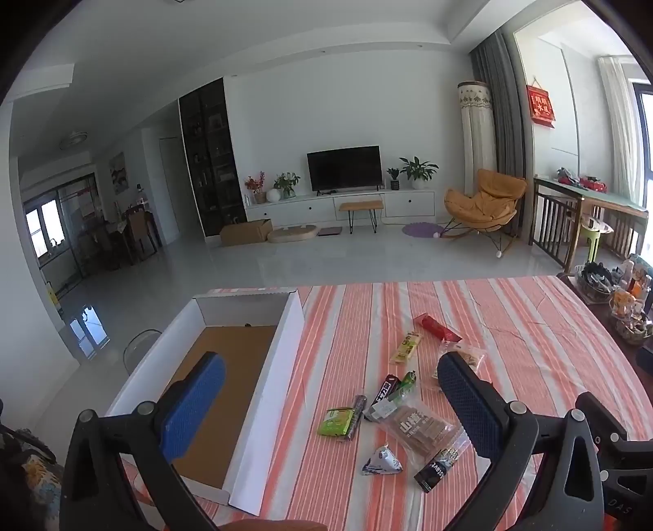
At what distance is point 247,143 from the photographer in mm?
2780

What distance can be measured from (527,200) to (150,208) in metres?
5.319

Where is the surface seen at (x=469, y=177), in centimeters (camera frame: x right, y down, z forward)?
(154.1, -114.6, 229.9)

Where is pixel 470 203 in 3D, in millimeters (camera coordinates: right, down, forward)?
(1319, -728, 2014)

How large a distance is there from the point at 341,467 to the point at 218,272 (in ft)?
7.832

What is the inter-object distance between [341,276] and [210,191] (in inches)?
94.16

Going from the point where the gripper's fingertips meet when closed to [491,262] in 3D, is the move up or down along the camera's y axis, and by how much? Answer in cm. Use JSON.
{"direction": "up", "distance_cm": 18.5}

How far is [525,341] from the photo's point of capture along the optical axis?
43.3 cm

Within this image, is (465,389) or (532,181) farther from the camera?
(532,181)

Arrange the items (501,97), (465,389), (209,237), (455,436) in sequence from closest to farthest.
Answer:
(465,389), (455,436), (501,97), (209,237)

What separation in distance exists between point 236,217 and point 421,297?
307.5 centimetres

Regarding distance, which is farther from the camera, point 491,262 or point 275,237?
point 275,237

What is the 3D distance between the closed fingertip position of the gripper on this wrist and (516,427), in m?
0.098

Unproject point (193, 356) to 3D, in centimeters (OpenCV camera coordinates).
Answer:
(-34.0, 18.7, 54.2)

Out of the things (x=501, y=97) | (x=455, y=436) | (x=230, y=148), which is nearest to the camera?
(x=455, y=436)

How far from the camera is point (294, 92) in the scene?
2399 mm

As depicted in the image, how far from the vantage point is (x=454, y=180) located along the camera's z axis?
2.544 m

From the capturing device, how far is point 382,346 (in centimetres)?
52.1

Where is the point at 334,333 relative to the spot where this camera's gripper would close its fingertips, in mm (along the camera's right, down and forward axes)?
(11, 88, 449)

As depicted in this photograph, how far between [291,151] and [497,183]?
235.5 cm

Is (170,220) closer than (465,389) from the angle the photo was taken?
No

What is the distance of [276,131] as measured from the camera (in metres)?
2.660

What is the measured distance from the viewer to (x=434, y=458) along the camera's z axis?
0.267 meters

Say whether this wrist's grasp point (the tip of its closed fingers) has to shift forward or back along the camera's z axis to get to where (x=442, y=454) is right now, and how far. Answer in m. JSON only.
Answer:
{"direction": "forward", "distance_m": 0.140}

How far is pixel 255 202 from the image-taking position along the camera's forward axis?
310.8 centimetres

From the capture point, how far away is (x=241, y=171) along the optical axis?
9.399 ft

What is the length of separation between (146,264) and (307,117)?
3.146 m
